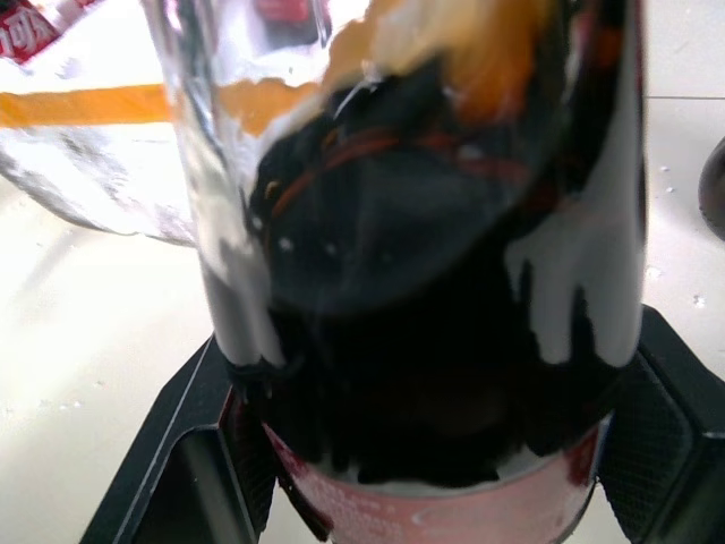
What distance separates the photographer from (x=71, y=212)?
0.264m

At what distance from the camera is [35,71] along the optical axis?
8.42 inches

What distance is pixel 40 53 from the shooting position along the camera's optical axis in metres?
0.228

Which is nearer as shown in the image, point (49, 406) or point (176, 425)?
point (176, 425)

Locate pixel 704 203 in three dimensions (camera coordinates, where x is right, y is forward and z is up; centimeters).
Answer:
(13.5, 17.3, 2.6)

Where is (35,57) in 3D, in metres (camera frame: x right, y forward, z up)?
(-0.165, 0.227, 0.110)

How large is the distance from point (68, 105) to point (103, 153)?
0.026m

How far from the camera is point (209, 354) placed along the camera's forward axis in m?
0.070

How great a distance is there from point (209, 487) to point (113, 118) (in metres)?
0.166

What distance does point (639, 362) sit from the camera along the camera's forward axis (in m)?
0.064

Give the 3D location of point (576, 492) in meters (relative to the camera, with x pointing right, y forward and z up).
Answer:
(0.030, 0.062, -0.031)

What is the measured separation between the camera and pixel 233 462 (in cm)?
6.1

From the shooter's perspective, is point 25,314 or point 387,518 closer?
point 387,518

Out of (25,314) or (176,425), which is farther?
(25,314)

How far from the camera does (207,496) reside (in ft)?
0.200

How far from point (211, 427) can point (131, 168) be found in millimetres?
182

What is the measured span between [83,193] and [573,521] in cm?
26.4

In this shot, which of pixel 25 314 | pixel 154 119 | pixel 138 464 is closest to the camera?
pixel 138 464

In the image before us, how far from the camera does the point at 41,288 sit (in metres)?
0.264

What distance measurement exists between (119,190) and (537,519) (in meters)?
0.232

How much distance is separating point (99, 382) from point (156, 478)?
0.183 metres

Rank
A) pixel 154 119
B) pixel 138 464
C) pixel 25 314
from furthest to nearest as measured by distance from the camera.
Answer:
pixel 25 314
pixel 154 119
pixel 138 464

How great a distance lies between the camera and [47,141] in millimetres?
207
